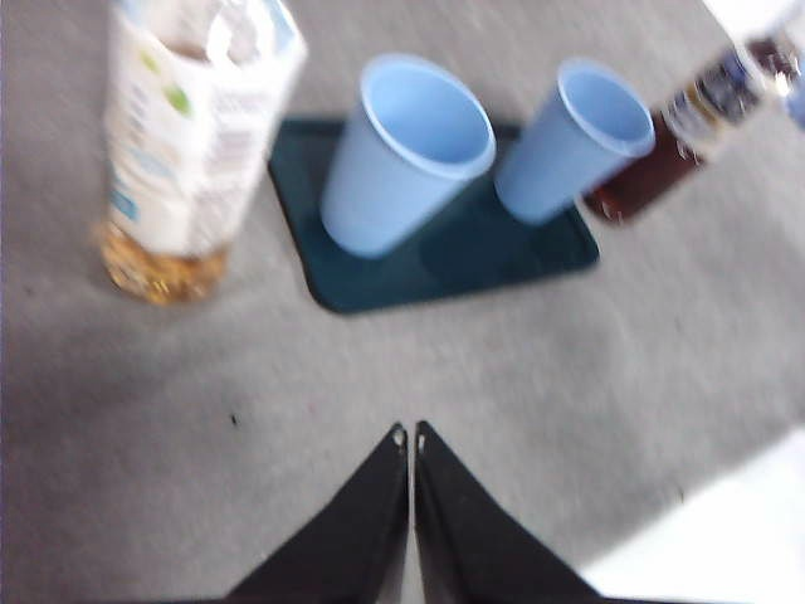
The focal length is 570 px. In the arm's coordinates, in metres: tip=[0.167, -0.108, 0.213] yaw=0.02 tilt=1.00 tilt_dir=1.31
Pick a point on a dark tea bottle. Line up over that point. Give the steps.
Dark tea bottle: at (756, 72)
Spot straight below the gripper: (255, 574)
Error right in the image ≈ 0.273 m
Error up in the image ≈ 0.312 m
Image right, in the arm's axes = (cos(yaw), sin(yaw)) = (cos(0.02), sin(0.02)) = (1.000, 0.020)
Image up, in the arm's axes = (-sin(yaw), cos(yaw)) = (-0.020, 1.000)
Move = error right × image right + error up × image up = 0.273 × (1.000, 0.020) + 0.312 × (-0.020, 1.000) = (0.267, 0.317) m
New position = tip + move = (0.167, -0.108) + (0.267, 0.317) = (0.434, 0.209) m
Distance to move = √(0.267² + 0.317²) = 0.414 m
Already lined up (within 0.02 m)? 0.414 ≥ 0.02, so no
